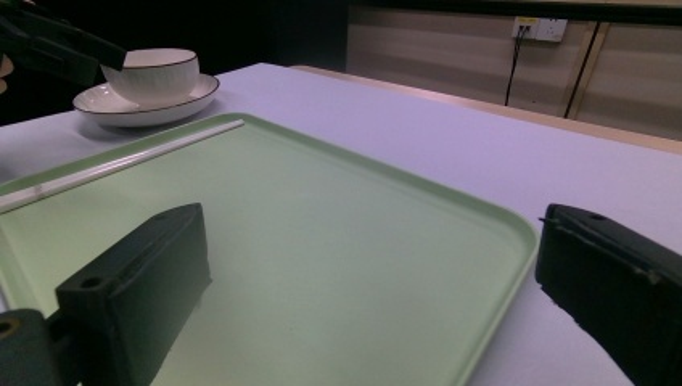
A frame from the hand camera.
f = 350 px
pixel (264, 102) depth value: 54.1cm
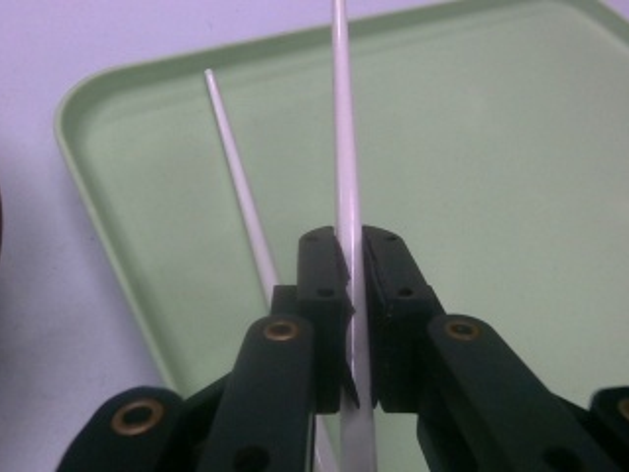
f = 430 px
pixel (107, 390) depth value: 13.0cm
